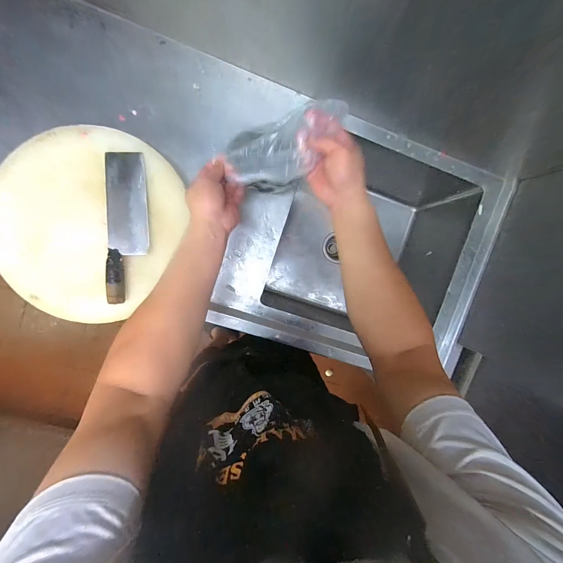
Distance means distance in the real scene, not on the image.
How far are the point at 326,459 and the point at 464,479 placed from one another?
131mm

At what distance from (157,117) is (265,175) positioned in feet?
1.124

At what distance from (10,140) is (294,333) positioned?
732 mm

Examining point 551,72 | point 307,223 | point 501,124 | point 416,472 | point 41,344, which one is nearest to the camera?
point 416,472

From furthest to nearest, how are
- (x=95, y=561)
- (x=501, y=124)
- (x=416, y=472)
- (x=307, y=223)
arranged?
(x=307, y=223), (x=501, y=124), (x=416, y=472), (x=95, y=561)

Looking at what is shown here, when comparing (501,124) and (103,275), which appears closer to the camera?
(103,275)

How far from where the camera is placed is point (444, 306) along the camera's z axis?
676 millimetres

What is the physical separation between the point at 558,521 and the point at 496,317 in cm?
70.8

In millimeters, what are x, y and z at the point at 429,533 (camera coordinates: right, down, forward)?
(112, 191, 199)

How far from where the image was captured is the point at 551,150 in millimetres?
505

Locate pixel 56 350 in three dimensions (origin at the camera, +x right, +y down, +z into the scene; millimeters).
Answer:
(-1112, 339, 1295)

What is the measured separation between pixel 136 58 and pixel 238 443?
0.722m

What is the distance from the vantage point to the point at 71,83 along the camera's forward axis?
53.3cm

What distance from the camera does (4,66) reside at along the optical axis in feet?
1.674

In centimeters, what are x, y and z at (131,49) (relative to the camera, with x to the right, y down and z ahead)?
(-30.4, -46.9, 53.0)

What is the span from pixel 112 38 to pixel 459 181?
2.698ft

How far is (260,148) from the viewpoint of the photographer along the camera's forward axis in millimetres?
399

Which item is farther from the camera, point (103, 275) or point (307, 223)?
point (307, 223)

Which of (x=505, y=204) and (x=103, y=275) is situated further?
(x=505, y=204)

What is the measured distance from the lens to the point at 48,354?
1.288 metres

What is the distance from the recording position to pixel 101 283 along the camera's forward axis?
1.724 ft

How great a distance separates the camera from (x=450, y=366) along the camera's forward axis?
26.87 inches

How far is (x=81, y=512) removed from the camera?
0.189 metres
